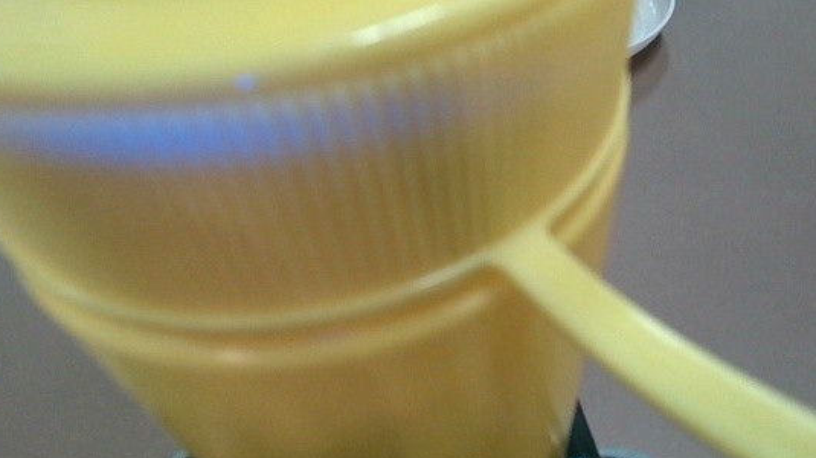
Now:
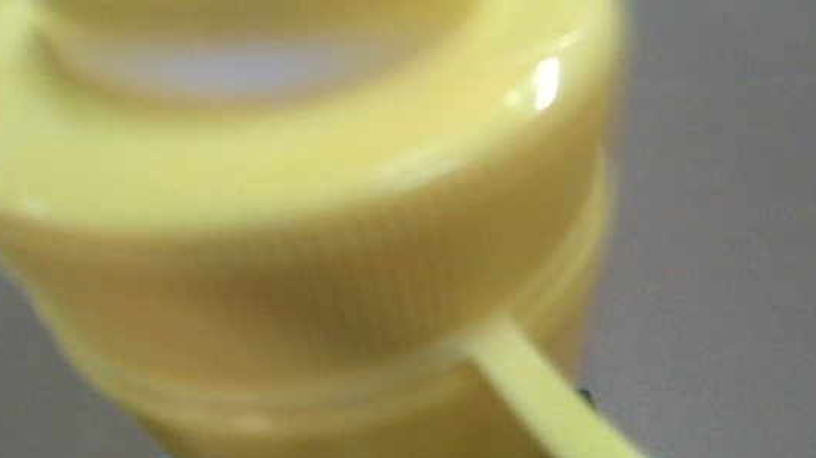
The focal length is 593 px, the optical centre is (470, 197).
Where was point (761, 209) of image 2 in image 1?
[797, 353]
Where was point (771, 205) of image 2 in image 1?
[807, 348]
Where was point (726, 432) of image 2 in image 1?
out of view
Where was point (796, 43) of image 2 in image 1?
out of view
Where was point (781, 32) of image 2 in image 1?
out of view
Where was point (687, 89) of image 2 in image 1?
[730, 200]
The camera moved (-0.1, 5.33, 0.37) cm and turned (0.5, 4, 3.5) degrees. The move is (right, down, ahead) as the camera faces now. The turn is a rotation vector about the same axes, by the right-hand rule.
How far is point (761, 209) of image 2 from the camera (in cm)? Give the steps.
Same point in image 1: (797, 353)
Lens distortion: small
Corrected for the turn = (797, 353) rotated by (-0.5, -4, -3.5) degrees = (754, 335)
Shift in y = 335 - 209 = 126 px
Pixels from centre = 335 - 197 = 138 px
Depth = (focal length · move down - pixels from centre · move ahead) / shift = (593 · 5.33 - 138 · 0.37) / 126 = (3160.69 - 51.06) / 126 = 3109.63 / 126 = 24.7 cm
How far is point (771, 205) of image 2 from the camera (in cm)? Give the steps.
Same point in image 1: (807, 348)
Lens distortion: small
Corrected for the turn = (807, 348) rotated by (-0.5, -4, -3.5) degrees = (763, 329)
Shift in y = 329 - 205 = 124 px
Pixels from centre = 329 - 197 = 132 px
Depth = (focal length · move down - pixels from centre · move ahead) / shift = (593 · 5.33 - 132 · 0.37) / 124 = (3160.69 - 48.84) / 124 = 3111.85 / 124 = 25.1 cm
